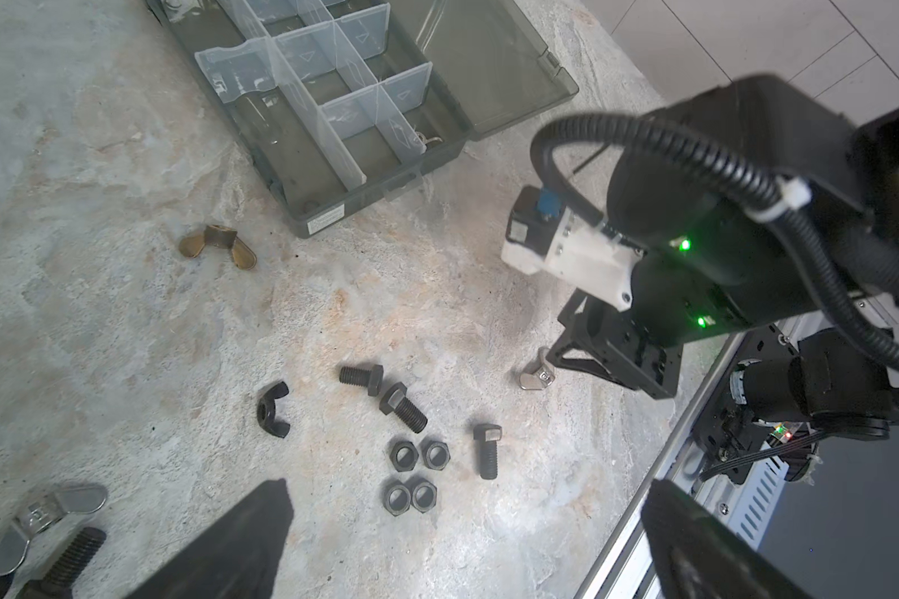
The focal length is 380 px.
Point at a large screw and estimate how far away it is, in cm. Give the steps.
Pixel: (392, 402)
Edges: (387, 392), (423, 428)
Size in the image = √((423 - 387)² + (428 - 392)²) = 51 px
True size ≈ 4.3 cm
Distance = focal length × true size / size in the image = 380 × 4.3 / 51 = 32.0 cm
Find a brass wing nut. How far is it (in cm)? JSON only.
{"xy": [219, 237], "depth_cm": 30.9}
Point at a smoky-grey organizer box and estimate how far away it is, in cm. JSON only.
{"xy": [291, 9], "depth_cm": 40.4}
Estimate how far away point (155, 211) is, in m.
0.317
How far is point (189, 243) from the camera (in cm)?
31.0
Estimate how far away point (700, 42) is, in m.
0.566
